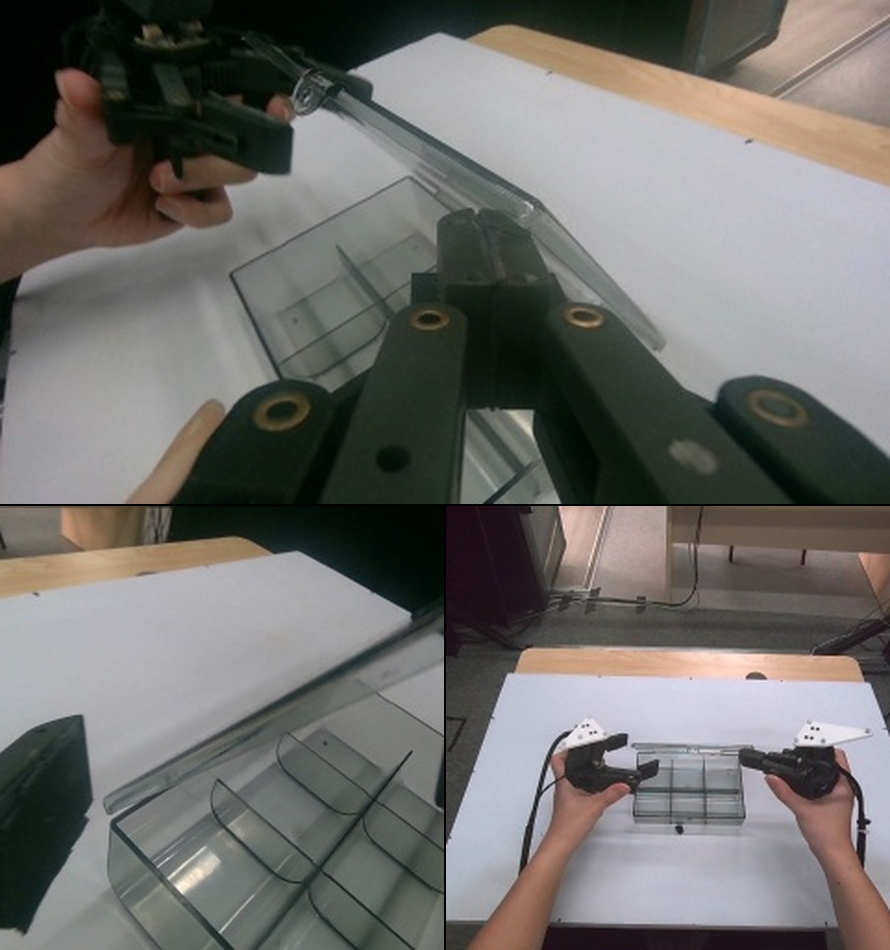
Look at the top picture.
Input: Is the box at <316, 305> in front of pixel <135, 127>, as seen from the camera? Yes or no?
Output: No.
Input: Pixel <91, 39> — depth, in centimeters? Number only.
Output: 20.8
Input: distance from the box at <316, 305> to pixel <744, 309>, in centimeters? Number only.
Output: 23.9
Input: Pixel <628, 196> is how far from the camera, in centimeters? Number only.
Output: 31.0
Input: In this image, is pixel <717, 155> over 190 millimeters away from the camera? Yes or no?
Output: Yes.
